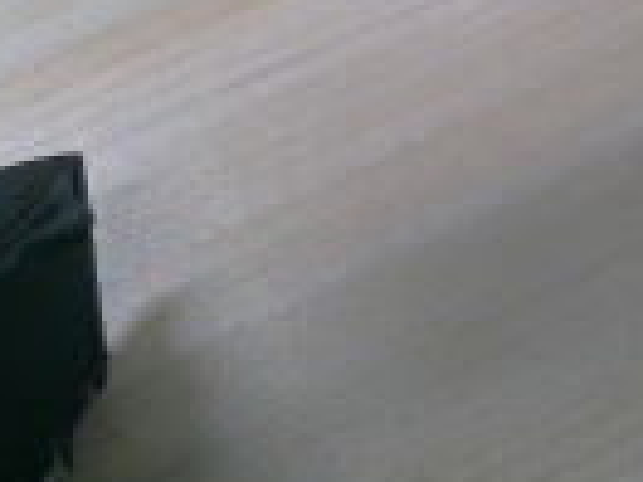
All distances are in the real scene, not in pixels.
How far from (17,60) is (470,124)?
0.172ft

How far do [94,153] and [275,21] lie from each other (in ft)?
0.083

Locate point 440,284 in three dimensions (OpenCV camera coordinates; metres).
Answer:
(0.013, 0.004, 0.109)

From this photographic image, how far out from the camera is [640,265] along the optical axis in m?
0.107

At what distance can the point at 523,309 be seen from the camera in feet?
0.351

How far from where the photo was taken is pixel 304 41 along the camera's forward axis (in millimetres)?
122

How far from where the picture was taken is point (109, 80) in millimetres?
123

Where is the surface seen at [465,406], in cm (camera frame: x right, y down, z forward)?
(1.4, 1.6, 10.4)

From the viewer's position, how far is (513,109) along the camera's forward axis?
116mm

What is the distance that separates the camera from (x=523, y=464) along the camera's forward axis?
101 millimetres

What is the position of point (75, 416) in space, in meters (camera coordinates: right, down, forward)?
(-0.021, 0.015, 0.098)

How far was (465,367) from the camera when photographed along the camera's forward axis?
0.105m

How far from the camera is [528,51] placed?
119 millimetres

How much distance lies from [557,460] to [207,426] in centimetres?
3.4

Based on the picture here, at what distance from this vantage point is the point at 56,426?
0.090 metres

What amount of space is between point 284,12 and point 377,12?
1.1cm

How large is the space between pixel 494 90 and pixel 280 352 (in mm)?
38
